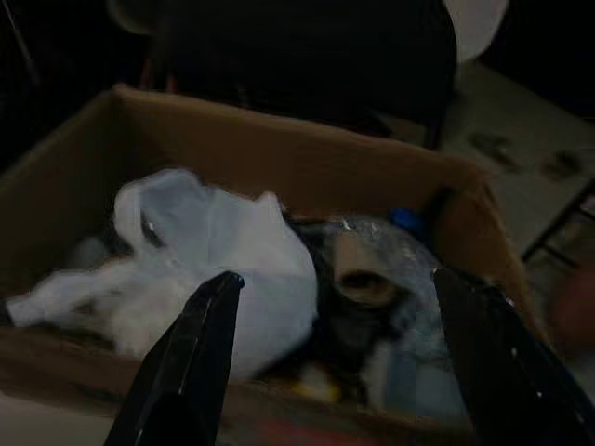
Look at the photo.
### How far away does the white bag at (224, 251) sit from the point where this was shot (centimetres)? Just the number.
33.3

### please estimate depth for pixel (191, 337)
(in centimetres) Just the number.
7.7

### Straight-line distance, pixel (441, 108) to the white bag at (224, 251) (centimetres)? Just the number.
37.5

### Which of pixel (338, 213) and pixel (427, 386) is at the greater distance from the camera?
pixel (338, 213)

